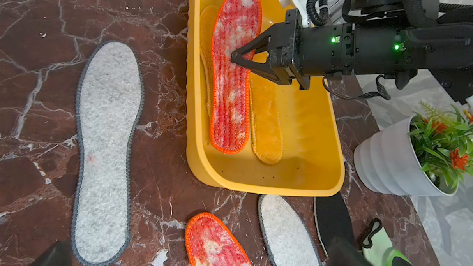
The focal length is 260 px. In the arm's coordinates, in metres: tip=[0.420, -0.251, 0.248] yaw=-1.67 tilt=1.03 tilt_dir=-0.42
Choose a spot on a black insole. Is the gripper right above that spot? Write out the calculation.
Black insole: pixel (332, 213)
Going straight down, the gripper lands at: (102, 252)
Offset right in the image ≈ 0.357 m
Offset up in the image ≈ 0.054 m
Image right, in the arm's axes = (cos(yaw), sin(yaw)) = (cos(-1.67), sin(-1.67)) = (-0.099, -0.995)
Image up, in the arm's axes = (-sin(yaw), cos(yaw)) = (0.995, -0.099)
Move = offset right × image right + offset up × image up = 0.357 × (-0.099, -0.995) + 0.054 × (0.995, -0.099) = (0.018, -0.361) m
Target = tip + move = (0.420, -0.251) + (0.018, -0.361) = (0.438, -0.612) m
Distance to move = √(0.018² + (-0.361)²) = 0.361 m
Lined up (within 0.02 m)? 0.361 ≥ 0.02, so no
